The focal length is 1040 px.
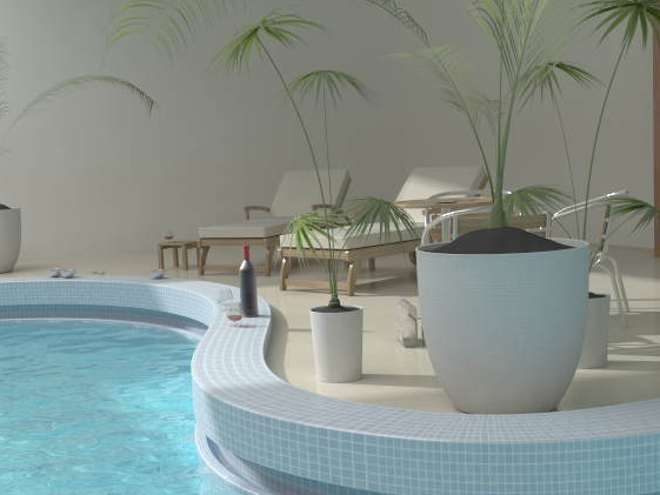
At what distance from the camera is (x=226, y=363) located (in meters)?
4.88

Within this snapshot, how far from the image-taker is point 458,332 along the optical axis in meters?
3.96

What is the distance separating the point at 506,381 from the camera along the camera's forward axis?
3946 millimetres

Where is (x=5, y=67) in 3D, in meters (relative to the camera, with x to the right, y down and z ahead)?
(-3.55, -1.98, 11.22)

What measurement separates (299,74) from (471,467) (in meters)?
9.73

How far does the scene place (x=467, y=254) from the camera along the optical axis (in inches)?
153

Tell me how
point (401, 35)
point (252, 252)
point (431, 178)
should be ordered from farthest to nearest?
point (401, 35) → point (252, 252) → point (431, 178)

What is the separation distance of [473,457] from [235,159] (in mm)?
9299

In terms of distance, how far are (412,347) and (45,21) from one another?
7496 mm

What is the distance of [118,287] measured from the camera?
27.7 feet

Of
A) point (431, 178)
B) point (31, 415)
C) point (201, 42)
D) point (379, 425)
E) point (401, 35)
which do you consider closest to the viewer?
point (379, 425)

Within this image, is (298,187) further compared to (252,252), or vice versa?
(252,252)

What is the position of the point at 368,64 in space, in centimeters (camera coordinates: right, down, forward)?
(47, -228, 1314)

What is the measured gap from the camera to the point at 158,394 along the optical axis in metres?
5.78

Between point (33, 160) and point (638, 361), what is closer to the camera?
point (638, 361)

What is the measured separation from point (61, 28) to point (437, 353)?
339 inches

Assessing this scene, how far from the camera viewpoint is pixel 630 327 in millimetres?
5878

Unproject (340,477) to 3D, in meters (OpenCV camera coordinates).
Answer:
(0.04, 0.81, 3.68)

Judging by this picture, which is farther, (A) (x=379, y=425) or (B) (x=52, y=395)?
(B) (x=52, y=395)

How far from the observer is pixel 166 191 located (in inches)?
477

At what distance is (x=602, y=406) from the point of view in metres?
4.18

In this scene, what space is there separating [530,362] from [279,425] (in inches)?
37.5

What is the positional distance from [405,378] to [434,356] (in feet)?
2.36
